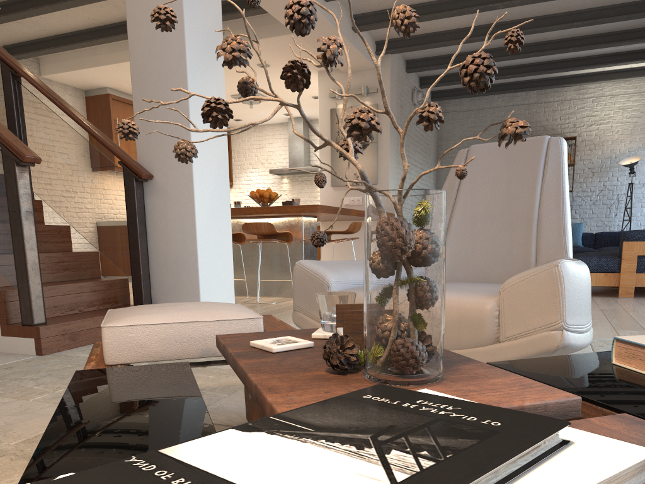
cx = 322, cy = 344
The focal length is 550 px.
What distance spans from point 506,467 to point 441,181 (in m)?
10.5

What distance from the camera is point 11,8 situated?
565cm

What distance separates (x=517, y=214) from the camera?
220 centimetres

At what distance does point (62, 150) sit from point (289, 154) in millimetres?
6871

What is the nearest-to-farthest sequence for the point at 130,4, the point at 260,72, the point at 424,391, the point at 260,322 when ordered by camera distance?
the point at 424,391, the point at 260,322, the point at 130,4, the point at 260,72

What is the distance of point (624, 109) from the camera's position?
29.3 feet

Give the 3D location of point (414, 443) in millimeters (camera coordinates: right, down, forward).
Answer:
(63, 68, 376)

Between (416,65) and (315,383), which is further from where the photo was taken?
(416,65)

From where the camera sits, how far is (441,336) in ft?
2.63

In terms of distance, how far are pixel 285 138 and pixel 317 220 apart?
166 inches

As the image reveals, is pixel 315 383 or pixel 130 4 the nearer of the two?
pixel 315 383

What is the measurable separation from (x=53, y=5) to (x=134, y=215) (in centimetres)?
330

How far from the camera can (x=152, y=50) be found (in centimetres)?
352

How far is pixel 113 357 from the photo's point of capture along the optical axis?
135cm

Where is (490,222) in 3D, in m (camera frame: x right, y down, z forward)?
(0.69, -0.50, 2.27)

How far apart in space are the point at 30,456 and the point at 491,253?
5.94 feet

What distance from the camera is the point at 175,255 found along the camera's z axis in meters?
3.74

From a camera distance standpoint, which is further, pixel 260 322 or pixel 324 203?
pixel 324 203

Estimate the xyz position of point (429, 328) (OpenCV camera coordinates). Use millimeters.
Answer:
(151, -22, 777)

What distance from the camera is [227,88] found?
8.12m

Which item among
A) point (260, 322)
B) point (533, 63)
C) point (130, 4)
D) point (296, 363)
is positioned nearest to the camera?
point (296, 363)

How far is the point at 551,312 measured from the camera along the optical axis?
4.90 ft

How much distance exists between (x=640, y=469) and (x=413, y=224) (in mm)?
447
